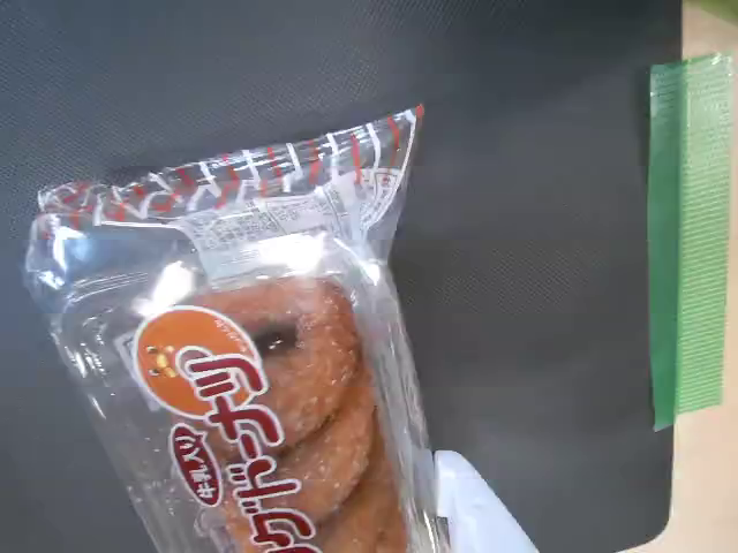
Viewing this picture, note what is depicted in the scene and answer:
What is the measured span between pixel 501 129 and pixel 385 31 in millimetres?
41

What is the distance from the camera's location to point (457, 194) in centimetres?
11.8

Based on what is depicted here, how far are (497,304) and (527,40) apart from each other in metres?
0.074

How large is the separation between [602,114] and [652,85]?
0.051 ft

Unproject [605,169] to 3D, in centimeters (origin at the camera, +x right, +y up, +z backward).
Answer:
(7.9, 3.9, -11.8)

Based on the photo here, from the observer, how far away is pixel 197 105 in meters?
0.110

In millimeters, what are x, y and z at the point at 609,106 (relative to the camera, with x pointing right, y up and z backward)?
(77, 55, -113)

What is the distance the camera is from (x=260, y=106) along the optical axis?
110mm

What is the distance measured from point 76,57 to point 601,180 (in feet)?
0.494

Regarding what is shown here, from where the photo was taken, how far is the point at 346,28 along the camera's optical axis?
10.5cm

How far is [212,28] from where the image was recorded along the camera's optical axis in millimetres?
104

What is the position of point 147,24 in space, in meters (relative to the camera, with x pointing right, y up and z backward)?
(-0.049, 0.072, -0.104)

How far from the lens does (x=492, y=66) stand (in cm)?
10.8

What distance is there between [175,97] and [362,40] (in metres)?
0.052

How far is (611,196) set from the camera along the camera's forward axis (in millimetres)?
121

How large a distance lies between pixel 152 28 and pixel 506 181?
105mm

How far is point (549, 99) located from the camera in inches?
4.40

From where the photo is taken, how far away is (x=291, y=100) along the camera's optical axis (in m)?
0.110
